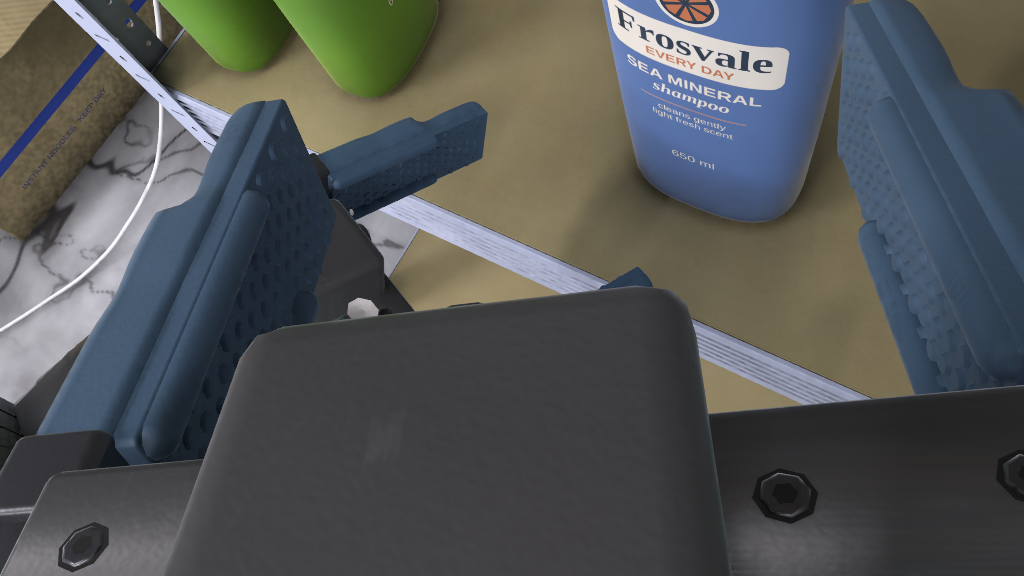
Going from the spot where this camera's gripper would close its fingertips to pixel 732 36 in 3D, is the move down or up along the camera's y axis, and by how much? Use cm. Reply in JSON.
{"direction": "up", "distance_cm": 5.4}

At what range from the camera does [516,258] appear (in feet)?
1.513

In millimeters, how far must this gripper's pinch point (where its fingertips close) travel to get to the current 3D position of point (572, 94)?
322

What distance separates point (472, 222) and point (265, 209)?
318 mm

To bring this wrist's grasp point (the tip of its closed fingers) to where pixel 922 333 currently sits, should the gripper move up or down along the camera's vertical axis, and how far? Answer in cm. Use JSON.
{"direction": "down", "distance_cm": 3.6}

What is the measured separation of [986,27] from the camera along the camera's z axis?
43.1 cm

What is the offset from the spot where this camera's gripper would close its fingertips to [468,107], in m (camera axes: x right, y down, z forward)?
(-0.027, -0.046, 0.208)

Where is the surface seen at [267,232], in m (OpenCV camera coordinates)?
(-0.040, -0.009, 0.140)

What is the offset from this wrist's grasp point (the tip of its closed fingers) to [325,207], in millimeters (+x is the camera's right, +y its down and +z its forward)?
(-45, 14, 12)

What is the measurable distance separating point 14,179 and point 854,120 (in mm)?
1164

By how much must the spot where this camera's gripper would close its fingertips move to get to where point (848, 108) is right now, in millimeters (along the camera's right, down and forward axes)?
(46, 1, -15)

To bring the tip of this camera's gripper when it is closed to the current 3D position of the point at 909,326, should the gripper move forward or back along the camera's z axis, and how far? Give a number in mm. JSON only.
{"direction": "back", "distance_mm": 38}

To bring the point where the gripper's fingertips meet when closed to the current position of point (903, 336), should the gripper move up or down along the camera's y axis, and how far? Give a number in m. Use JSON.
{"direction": "down", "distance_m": 0.036}

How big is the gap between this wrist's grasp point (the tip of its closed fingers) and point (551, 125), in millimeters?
314

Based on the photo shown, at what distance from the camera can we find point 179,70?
1.751ft

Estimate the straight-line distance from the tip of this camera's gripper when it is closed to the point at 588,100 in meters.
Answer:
0.319

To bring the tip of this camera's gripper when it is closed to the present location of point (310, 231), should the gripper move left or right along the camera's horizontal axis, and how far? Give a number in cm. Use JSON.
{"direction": "left", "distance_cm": 4.6}

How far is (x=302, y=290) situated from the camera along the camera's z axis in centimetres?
15.0

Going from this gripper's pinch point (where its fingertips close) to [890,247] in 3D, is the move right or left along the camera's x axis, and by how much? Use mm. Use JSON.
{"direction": "right", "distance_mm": 47}

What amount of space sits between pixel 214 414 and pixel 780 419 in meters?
0.078
